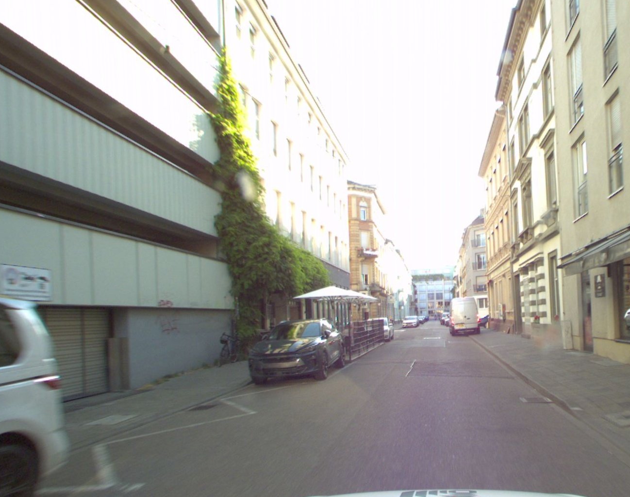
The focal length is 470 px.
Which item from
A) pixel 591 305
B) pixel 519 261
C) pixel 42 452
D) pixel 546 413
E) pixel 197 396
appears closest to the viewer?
pixel 42 452

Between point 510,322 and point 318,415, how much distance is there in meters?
22.6

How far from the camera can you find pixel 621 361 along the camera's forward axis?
9883 millimetres

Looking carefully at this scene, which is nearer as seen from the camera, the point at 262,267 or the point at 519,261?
the point at 262,267

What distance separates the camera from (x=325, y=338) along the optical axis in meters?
12.9

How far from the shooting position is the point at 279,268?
59.0 ft

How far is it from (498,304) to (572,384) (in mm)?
25546

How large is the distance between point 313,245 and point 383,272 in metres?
37.2

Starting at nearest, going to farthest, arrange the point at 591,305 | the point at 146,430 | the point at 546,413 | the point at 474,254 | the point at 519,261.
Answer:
the point at 546,413, the point at 146,430, the point at 591,305, the point at 519,261, the point at 474,254

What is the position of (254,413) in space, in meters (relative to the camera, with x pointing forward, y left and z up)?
(8.53, 1.03, -2.88)

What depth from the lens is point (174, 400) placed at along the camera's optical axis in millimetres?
10732

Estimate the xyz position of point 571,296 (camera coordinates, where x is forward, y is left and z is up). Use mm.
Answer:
(14087, -8411, -1484)

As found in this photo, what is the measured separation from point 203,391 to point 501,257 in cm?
2409

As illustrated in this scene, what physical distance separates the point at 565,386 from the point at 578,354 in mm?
5310

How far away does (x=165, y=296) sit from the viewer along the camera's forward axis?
540 inches

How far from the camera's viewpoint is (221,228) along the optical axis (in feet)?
56.8

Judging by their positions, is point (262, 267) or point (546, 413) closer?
point (546, 413)

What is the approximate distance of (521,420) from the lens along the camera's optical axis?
247 inches

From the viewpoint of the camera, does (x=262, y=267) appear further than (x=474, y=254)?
No

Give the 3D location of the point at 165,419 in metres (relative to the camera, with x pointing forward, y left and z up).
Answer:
(8.85, 2.54, -3.00)

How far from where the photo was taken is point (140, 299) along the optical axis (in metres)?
12.7

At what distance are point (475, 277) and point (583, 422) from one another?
49.4 m

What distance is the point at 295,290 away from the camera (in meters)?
20.1
